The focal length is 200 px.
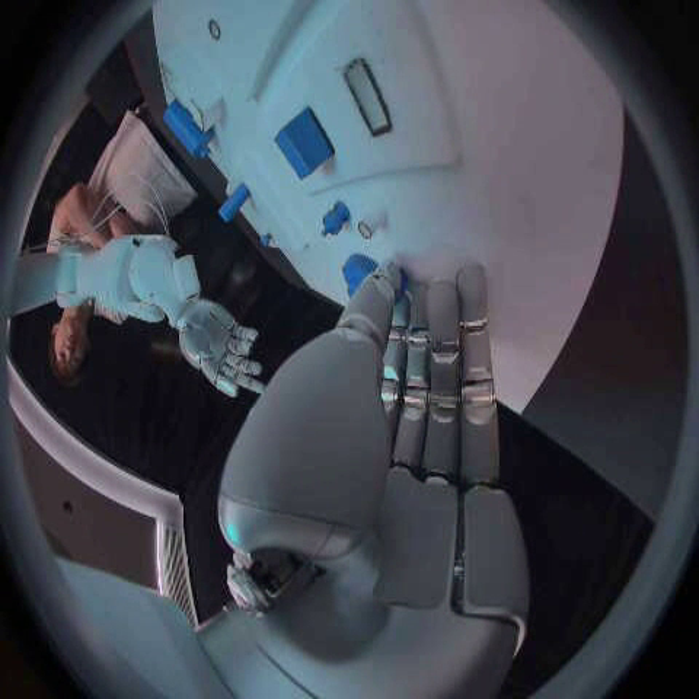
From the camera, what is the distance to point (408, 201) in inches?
3.32

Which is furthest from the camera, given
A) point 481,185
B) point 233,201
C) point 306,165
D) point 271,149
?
point 233,201

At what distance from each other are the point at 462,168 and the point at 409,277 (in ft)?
0.258

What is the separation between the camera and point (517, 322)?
0.085 m

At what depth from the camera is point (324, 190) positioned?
0.384 ft

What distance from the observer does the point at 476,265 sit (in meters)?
0.083

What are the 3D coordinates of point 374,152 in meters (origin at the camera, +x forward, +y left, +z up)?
(0.067, -0.010, 0.067)

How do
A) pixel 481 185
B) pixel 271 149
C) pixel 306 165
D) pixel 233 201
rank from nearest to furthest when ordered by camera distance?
pixel 481 185, pixel 306 165, pixel 271 149, pixel 233 201

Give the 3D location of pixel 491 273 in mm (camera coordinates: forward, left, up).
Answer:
(79, -68, 29)

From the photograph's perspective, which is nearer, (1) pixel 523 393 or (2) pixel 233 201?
(1) pixel 523 393

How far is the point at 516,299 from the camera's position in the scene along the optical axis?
76 millimetres

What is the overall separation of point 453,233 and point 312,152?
7.3cm

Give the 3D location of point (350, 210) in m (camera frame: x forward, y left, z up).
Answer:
(0.120, 0.001, 0.074)

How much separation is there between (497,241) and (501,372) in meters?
0.098

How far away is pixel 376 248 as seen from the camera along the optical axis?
0.435ft

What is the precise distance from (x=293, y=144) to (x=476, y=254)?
9.4 cm

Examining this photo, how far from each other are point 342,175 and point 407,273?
0.067m

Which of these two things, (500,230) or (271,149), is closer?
(500,230)

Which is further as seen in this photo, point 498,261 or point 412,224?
point 412,224

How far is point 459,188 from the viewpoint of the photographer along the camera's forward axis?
61mm

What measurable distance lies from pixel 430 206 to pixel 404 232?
0.085 feet

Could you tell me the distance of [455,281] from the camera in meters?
0.101

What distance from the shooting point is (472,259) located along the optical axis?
8.2 cm
